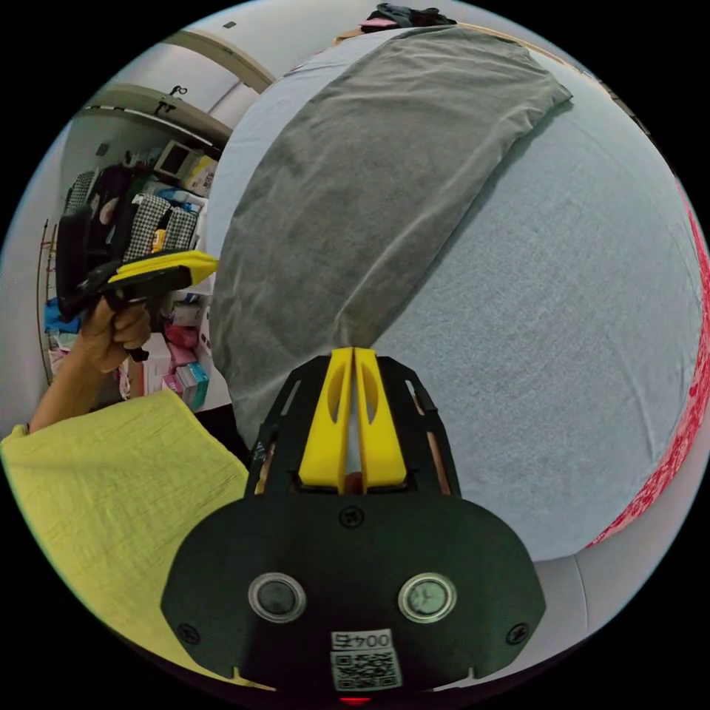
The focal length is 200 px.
Q1. What is the distance between the camera and the point at (393, 229)?
A1. 22.7 centimetres.

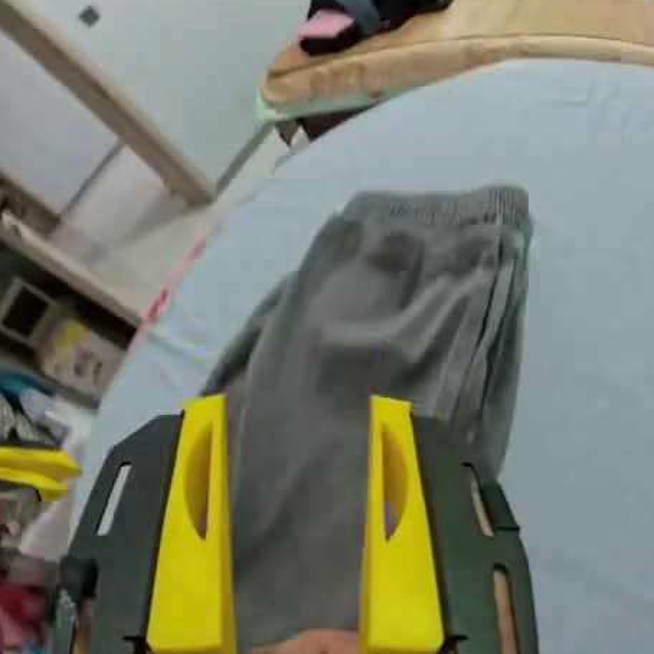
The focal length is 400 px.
Q2. What is the distance between the camera and the point at (66, 409)?
A2. 183.7 centimetres.

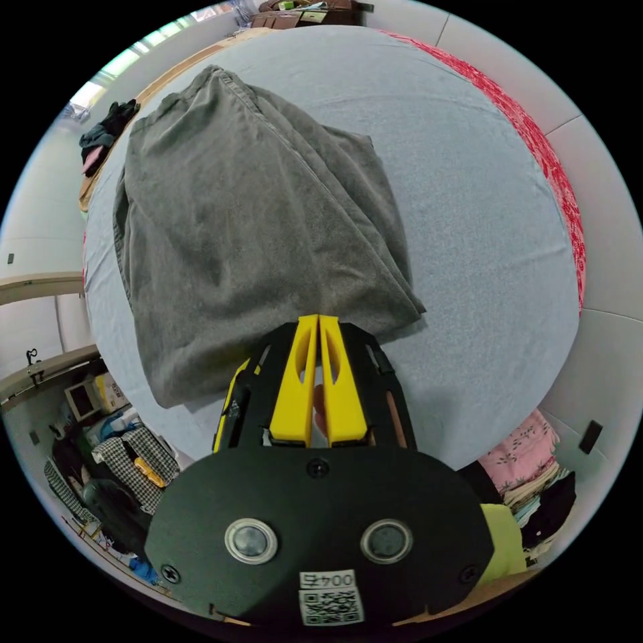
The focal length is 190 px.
Q3. What is the distance between the camera and the point at (183, 183)?
A3. 22.2 centimetres.

